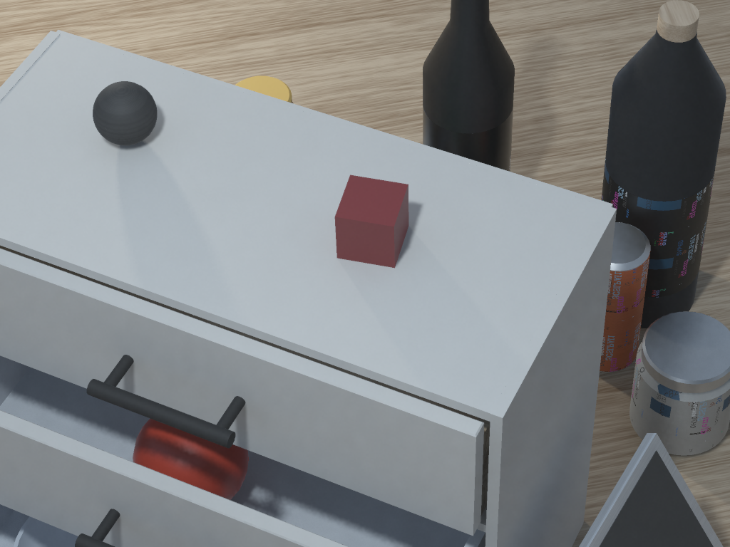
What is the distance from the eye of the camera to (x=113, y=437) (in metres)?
1.389

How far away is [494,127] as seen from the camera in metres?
1.564

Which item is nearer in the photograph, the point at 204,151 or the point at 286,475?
the point at 204,151

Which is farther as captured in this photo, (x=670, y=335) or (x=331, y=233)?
(x=670, y=335)

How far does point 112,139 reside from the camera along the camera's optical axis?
49.24 inches

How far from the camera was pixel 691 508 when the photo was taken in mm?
1334

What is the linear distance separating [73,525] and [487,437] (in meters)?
0.339

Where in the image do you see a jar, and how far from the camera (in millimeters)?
[683, 382], 1452 millimeters

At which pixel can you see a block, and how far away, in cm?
(372, 221), 116.4 cm

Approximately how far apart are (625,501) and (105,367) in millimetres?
362

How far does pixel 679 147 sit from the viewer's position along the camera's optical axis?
145.3 cm

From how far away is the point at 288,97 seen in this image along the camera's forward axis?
5.332ft

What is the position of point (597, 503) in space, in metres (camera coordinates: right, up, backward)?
(0.184, -0.182, -1.491)

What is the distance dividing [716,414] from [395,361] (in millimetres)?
435

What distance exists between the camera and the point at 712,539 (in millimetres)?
1351

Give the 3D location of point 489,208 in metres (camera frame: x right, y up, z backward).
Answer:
(0.080, 0.042, -1.222)

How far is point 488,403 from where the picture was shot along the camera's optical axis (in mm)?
1114

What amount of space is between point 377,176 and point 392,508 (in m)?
0.250

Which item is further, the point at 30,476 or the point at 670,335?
the point at 670,335
